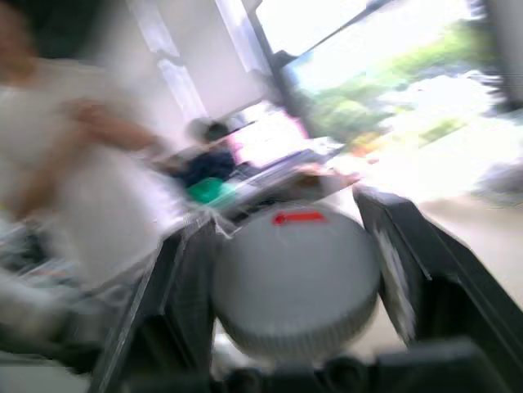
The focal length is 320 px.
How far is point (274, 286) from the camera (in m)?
0.080
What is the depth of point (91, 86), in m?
1.008
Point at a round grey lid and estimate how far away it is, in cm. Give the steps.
Pixel: (293, 282)
Edge pixels: (212, 284), (378, 284)
Size in the image = 378 − 212 = 166 px
Real size ≈ 4.3 cm
Depth = focal length × real size / size in the image = 320 × 4.3 / 166 = 8.3 cm
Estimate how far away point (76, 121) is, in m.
0.938
